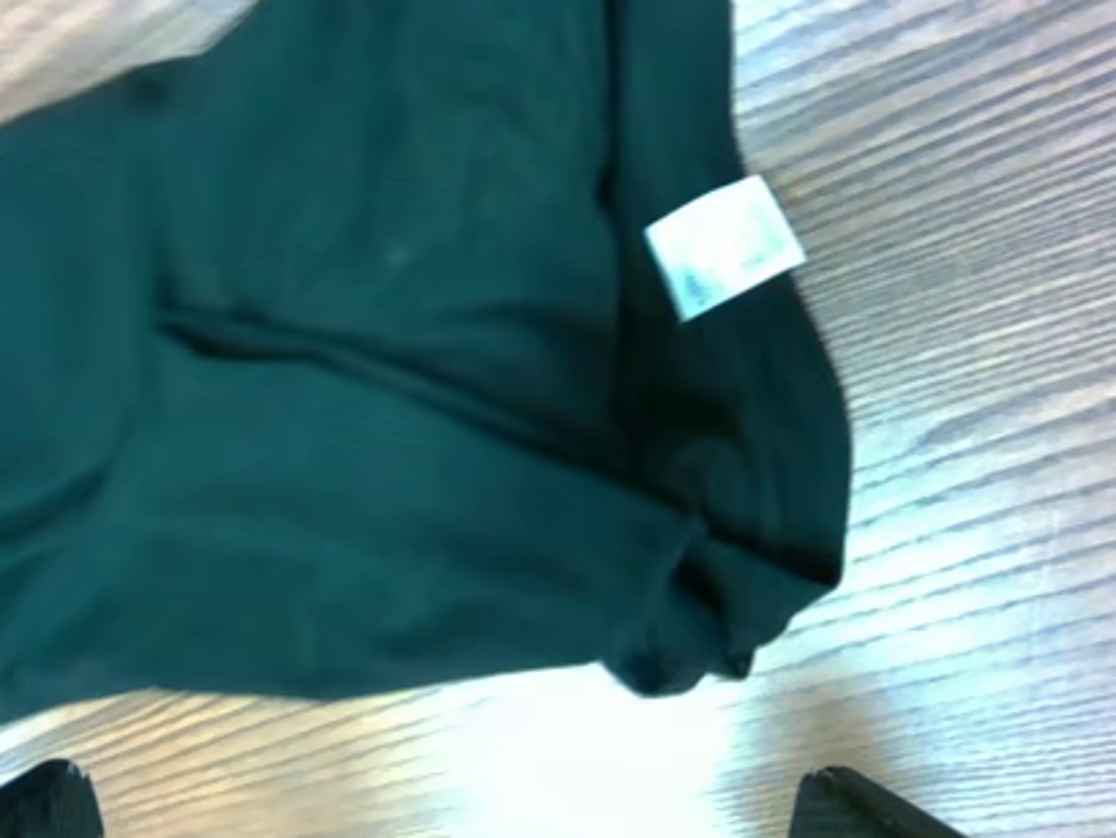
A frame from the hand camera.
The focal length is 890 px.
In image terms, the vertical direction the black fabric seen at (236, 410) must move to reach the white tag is up.
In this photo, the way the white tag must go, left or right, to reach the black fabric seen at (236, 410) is left.
